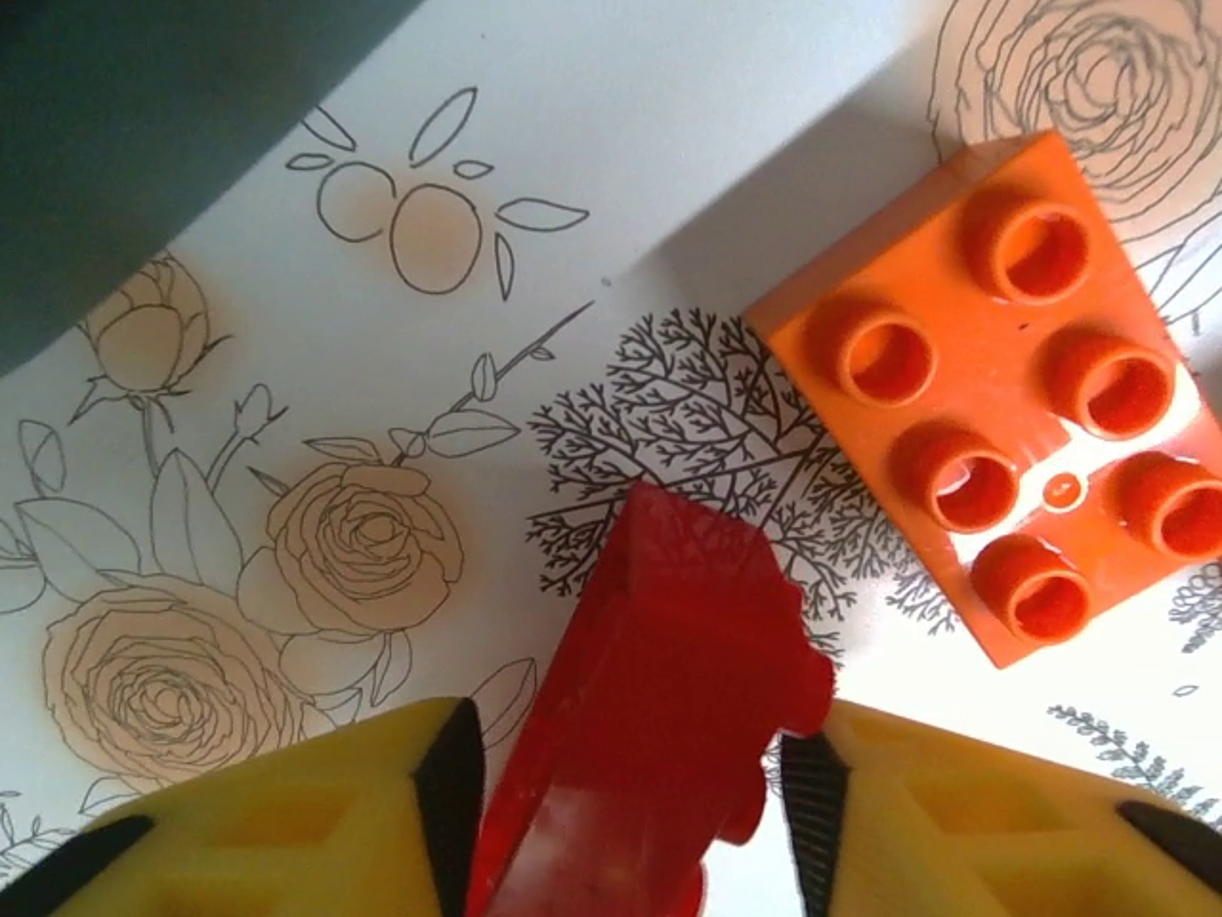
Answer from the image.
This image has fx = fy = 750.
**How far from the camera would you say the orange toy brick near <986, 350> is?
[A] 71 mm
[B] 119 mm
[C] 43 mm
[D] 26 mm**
A

